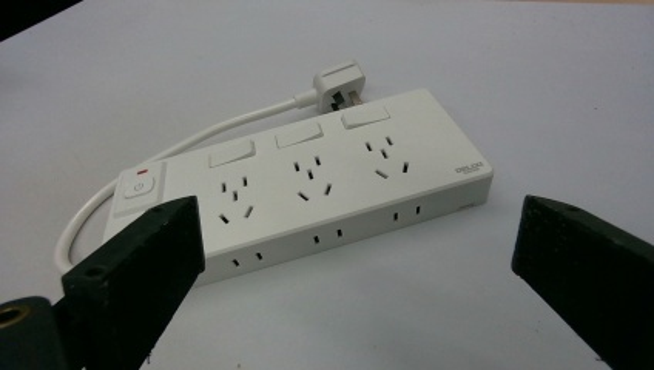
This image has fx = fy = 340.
Prompt: Pixel 532,248 is further than pixel 116,327 by how much?
[A] 0.6 in
[B] 0.3 in
[C] 1.0 in
Response: [C]

Prompt: Guess how far the strip at pixel 309,178 is from the lens.
[A] 7.6 in
[B] 13.9 in
Response: [A]

Prompt: How much distance separates the camera from pixel 586,284?
[A] 2.0 in
[B] 4.1 in
[C] 2.9 in
Response: [C]

Prompt: From this vantage point, how far off is pixel 498,259?
[A] 49.5 in
[B] 6.6 in
[C] 25.3 in
[D] 12.9 in
Response: [B]

Prompt: Tell me the distance between the camera and pixel 292,159.
[A] 4.5 in
[B] 7.9 in
Response: [B]

